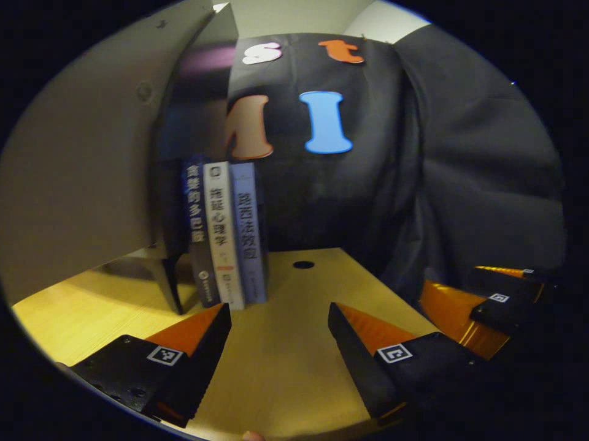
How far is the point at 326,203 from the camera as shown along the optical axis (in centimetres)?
52.8

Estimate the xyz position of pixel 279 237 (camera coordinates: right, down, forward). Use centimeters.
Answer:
(-4.0, 5.2, 52.6)

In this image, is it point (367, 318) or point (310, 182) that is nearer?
point (367, 318)

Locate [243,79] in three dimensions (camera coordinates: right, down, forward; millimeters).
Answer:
(-135, -464, 411)

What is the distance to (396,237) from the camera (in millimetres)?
563

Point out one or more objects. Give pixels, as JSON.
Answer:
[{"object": "shoe cabinet", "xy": [70, 184]}, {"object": "wooden bench", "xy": [278, 380]}]

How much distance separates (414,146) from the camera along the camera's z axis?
0.453 meters

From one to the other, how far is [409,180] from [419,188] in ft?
0.138

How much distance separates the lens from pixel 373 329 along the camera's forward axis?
9.5cm

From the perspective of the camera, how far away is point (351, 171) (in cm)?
51.6

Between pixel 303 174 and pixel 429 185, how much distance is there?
360 millimetres

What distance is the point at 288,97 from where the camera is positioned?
450mm

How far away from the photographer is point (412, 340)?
0.067m

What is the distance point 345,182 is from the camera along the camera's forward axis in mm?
522

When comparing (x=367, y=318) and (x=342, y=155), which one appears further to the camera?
(x=342, y=155)

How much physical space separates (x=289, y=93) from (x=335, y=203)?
38.3cm

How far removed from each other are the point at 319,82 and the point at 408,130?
302 mm

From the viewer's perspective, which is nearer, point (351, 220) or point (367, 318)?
point (367, 318)
